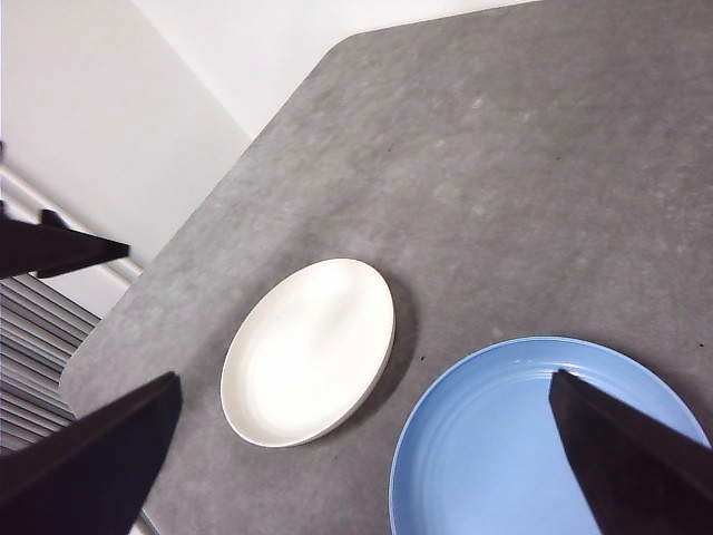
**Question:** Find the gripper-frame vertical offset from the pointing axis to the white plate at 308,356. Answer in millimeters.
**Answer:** 194 mm down

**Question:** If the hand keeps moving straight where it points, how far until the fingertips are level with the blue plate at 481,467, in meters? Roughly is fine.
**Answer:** about 0.17 m

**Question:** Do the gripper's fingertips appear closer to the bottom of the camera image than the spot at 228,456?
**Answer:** no

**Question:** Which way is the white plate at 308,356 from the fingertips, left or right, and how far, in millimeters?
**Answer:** 58 mm to the left

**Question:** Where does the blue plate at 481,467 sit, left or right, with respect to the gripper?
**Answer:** right

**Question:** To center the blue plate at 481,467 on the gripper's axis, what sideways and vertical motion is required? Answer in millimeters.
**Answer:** 81 mm to the right, 186 mm down

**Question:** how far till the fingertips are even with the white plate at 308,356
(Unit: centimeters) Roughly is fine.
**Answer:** about 33 cm

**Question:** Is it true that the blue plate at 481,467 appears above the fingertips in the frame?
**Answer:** no

